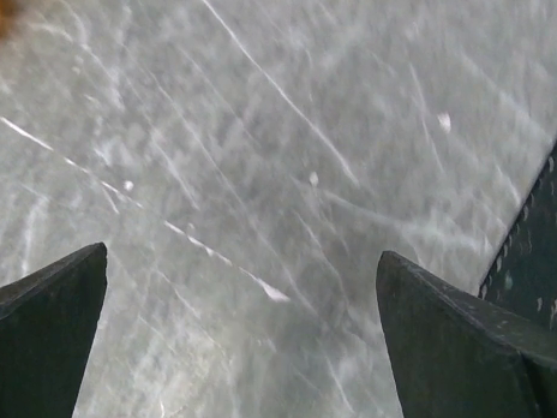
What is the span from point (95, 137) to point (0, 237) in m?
0.107

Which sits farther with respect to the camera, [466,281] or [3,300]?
[466,281]

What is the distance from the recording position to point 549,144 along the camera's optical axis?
0.340 meters

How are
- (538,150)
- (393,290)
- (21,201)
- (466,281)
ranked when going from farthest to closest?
1. (21,201)
2. (538,150)
3. (466,281)
4. (393,290)

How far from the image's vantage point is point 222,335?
323 millimetres

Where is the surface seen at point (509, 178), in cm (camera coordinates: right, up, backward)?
(16.3, 2.2, -33.6)

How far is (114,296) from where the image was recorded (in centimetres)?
33.7

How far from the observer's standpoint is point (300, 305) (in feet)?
1.062

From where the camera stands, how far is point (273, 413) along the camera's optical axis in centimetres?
30.6

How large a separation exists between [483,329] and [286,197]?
0.264 metres

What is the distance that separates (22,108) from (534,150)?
40.7 cm

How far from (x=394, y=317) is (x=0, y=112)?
391 mm

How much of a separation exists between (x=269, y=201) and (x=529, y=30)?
0.242 metres

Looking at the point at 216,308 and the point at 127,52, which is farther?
the point at 127,52

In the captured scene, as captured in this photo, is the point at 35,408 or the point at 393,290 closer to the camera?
the point at 35,408

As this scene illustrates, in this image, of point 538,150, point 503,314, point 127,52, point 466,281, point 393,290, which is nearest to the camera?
point 503,314

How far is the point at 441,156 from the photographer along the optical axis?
1.129ft

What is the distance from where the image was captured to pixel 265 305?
326 millimetres

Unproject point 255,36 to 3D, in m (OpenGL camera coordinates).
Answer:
(-0.020, 0.143, -0.387)

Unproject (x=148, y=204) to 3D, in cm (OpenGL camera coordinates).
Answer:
(-9.9, 0.3, -35.4)

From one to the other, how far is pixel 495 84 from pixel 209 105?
219 millimetres

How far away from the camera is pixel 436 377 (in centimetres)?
9.9

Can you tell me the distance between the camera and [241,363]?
0.317 metres
